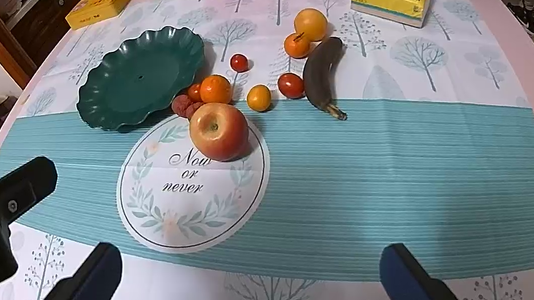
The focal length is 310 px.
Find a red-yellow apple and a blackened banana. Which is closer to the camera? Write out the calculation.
Red-yellow apple: pixel (220, 132), depth ≈ 33.9 cm
Blackened banana: pixel (323, 76), depth ≈ 38.4 cm
Comparison: 33.9 < 38.4
Closer: red-yellow apple
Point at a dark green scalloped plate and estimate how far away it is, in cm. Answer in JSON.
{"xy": [99, 106], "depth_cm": 47.5}
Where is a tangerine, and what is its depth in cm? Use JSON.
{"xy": [216, 89], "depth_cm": 39.5}
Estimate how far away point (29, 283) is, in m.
0.33
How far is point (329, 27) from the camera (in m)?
0.48
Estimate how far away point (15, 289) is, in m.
0.33
